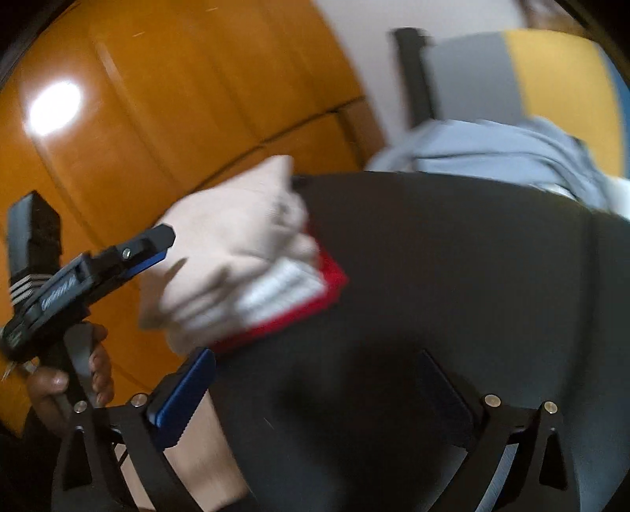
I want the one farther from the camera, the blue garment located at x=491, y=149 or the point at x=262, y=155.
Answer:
the point at x=262, y=155
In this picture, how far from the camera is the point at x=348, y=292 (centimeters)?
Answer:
26.0 cm
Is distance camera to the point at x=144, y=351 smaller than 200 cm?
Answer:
yes
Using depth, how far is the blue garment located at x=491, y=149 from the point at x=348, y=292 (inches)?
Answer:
22.4 in
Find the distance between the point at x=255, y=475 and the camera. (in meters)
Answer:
0.149 m
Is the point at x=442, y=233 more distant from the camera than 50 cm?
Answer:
no
